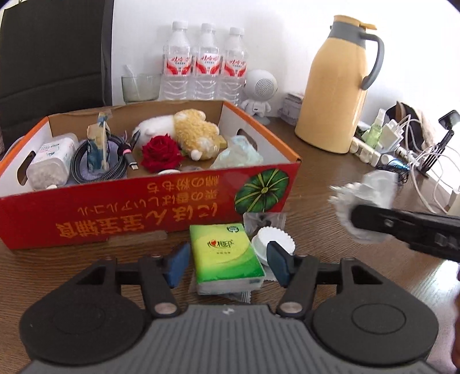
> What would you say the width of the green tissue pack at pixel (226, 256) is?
Roughly 4 centimeters
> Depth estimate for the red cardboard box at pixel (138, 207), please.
Roughly 17 centimeters
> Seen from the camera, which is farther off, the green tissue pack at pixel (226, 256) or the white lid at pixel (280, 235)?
The white lid
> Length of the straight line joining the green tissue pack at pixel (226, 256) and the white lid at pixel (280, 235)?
Roughly 7 centimeters
